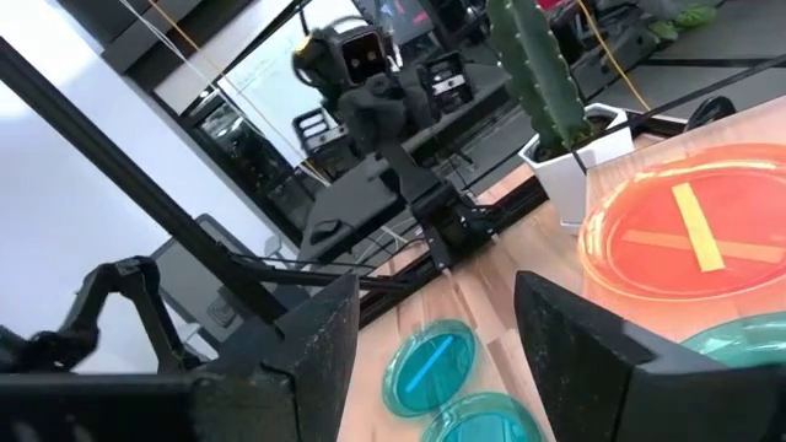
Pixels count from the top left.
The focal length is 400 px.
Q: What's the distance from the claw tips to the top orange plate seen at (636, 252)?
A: approximately 0.258 metres
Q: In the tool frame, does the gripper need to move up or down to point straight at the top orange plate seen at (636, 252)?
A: down
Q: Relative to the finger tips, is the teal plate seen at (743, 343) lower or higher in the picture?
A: lower
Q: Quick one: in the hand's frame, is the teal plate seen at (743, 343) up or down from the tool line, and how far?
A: 0.073 metres down
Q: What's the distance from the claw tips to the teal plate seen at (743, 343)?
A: approximately 0.192 metres
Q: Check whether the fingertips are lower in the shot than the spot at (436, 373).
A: no
